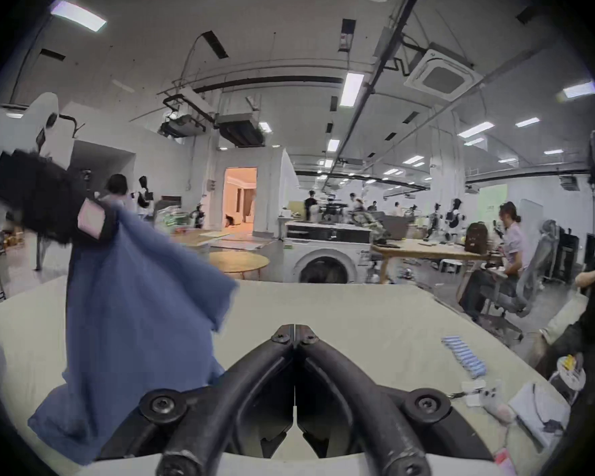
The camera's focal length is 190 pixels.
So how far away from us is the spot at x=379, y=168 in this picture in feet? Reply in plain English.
Looking through the camera, the spot at x=379, y=168 is about 25.0 ft away.

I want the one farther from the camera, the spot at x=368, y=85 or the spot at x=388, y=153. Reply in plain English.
In this photo, of the spot at x=368, y=85 and the spot at x=388, y=153, the more distant one is the spot at x=388, y=153.

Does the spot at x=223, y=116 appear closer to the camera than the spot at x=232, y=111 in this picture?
yes

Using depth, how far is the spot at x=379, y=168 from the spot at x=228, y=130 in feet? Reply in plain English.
Going straight from the spot at x=379, y=168 to the spot at x=228, y=130 covers 20.7 ft.

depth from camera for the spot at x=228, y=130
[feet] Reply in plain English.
The estimated depth of the spot at x=228, y=130 from the camera is 15.3 ft.

